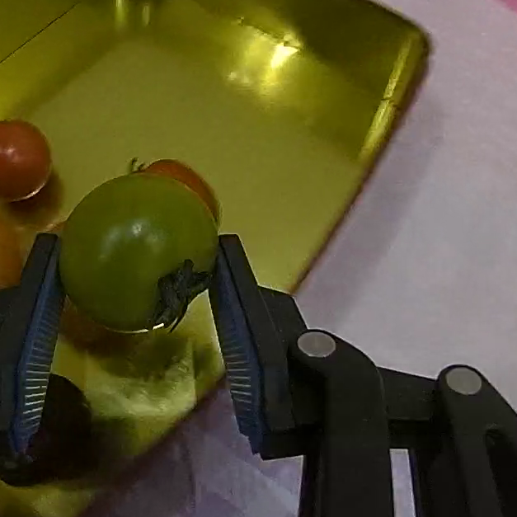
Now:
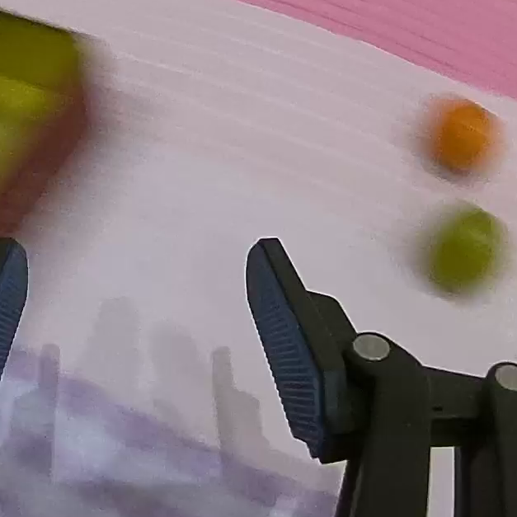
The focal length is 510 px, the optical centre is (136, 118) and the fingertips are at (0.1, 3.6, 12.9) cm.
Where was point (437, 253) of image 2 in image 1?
out of view
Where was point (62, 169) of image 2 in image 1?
[374, 166]
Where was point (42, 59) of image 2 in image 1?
[352, 36]
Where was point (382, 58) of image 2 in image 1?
out of view
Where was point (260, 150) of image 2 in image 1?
out of view
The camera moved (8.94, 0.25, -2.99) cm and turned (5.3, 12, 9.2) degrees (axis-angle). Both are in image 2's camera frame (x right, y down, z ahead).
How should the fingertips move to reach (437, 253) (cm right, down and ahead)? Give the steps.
Match in image 1: out of view, so can't triangulate
Estimated depth ≈ 17.4 cm
Right of the camera ≈ 12.1 cm
Down from the camera ≈ 5.4 cm
From the fingertips = (right, down, depth) - fingertips = (12.1, 5.4, 17.4) - (0.1, 3.6, 12.9) = (12.0, 1.8, 4.5) cm
Between the fingers? no
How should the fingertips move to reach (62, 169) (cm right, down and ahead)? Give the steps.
Match in image 1: (374, 166)
Lens distortion: too large to triangulate
Estimated depth ≈ 22.6 cm
Right of the camera = (x - centre x) × depth / focal length = (62 - 136) × 22.6 / 510 = -3.3 cm
Down from the camera = (y - centre y) × depth / focal length = (169 - 118) × 22.6 / 510 = 2.3 cm
From the fingertips = (right, down, depth) - fingertips = (-3.3, 2.3, 22.6) - (0.1, 3.6, 12.9) = (-3.4, -1.3, 9.7) cm
Between the fingers? no
